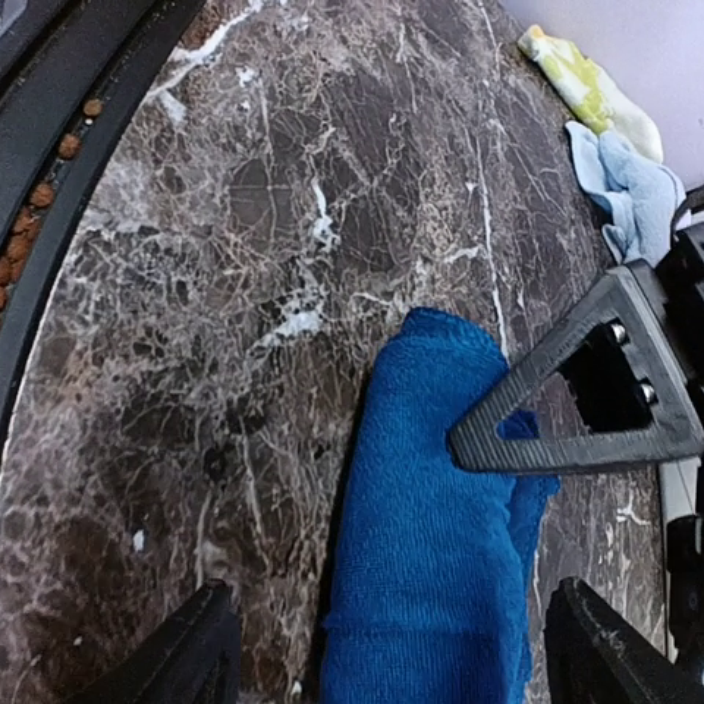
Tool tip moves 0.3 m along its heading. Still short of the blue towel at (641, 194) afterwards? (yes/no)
Yes.
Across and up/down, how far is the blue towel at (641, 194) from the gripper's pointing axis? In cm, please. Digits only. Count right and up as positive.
(22.3, 4.4)
